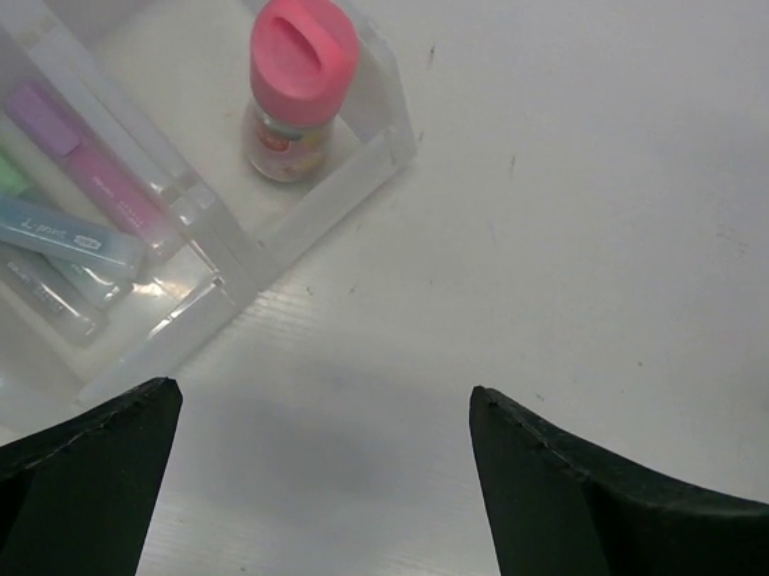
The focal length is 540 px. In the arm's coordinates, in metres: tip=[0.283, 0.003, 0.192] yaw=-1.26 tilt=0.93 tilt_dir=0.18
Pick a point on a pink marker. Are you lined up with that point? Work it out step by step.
Pink marker: pixel (50, 124)
Where the gripper would land if it went straight down: (279, 372)
Offset right in the image: about -0.126 m
Offset up in the image: about 0.133 m
Image right, in the arm's axes = (cos(yaw), sin(yaw)) = (cos(-1.26), sin(-1.26)) = (0.306, -0.952)
Image up, in the arm's axes = (-sin(yaw), cos(yaw)) = (0.952, 0.306)
Move = offset right * image right + offset up * image up = -0.126 * (0.306, -0.952) + 0.133 * (0.952, 0.306) = (0.088, 0.161) m
New position = tip + move = (0.283, 0.003) + (0.088, 0.161) = (0.371, 0.164) m
Length of the move = sqrt(0.088^2 + 0.161^2) = 0.183 m
Lined up (within 0.02 m)? 0.183 >= 0.02, so no
